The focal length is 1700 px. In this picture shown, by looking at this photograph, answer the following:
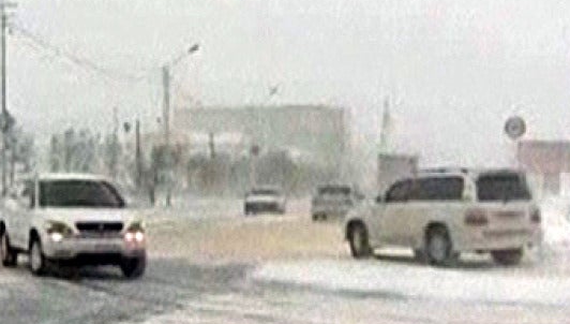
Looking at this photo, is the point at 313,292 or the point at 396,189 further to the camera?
the point at 396,189

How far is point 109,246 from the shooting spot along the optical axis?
28673 mm

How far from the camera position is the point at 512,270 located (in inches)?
1243

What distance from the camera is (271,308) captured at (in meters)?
22.3

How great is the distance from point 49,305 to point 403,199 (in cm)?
1382

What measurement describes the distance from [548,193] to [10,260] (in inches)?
1677

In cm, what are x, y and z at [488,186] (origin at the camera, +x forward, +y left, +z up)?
(3420, -404, -48)

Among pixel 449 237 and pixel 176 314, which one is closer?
pixel 176 314

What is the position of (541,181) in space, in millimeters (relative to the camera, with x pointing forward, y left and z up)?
(70289, -10464, -815)

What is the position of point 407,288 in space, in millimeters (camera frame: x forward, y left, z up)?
(26626, -1906, -1959)

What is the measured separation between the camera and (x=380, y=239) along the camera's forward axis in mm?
35730

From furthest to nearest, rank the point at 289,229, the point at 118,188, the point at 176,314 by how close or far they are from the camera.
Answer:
the point at 289,229, the point at 118,188, the point at 176,314

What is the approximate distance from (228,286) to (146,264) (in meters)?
5.64

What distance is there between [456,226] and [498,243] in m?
0.87

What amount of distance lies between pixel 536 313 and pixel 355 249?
14674 millimetres

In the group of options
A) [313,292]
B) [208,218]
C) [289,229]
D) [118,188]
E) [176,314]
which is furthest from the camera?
[208,218]

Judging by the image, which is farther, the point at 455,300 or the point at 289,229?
the point at 289,229

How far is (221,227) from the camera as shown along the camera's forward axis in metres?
58.7

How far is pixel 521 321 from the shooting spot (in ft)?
68.2

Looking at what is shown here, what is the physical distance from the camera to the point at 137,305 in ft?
74.9

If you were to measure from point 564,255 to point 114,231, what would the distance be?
12.3 meters

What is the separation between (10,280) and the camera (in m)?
27.6

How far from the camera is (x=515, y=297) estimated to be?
24872 millimetres
